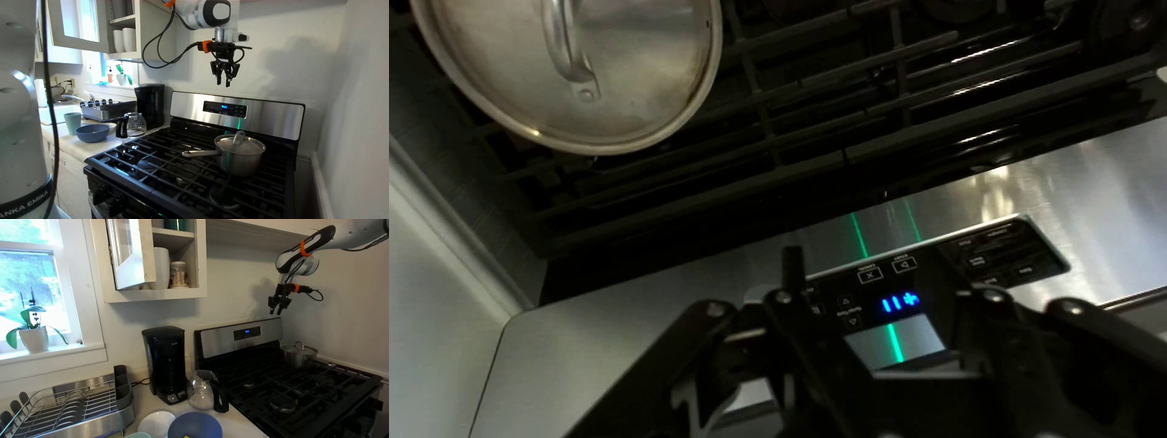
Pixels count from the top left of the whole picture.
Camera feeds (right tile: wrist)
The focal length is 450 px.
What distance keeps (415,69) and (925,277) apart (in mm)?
470

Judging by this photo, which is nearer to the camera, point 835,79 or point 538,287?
point 835,79

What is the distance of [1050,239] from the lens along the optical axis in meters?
0.36

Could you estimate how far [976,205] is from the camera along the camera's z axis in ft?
1.33

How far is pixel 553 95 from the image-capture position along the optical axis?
0.32m

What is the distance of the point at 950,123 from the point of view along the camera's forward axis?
1.590 ft

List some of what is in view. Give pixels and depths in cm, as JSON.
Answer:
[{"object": "matching cancel key", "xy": [870, 275], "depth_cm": 38.7}, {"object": "white-outlined start key", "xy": [904, 264], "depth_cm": 38.4}]

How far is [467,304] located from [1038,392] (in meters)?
0.63

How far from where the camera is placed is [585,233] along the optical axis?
1.694 feet

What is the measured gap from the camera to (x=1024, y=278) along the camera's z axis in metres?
0.35

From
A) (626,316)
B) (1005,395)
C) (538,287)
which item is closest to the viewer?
(1005,395)

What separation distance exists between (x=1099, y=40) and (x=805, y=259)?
37.4 cm

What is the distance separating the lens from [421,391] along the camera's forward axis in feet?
1.50

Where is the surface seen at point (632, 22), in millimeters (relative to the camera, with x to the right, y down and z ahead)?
(-104, -139, 312)

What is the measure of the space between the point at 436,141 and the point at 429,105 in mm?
77

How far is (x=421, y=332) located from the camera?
1.565 feet

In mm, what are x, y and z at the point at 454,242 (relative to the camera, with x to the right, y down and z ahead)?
(-374, 24, 514)
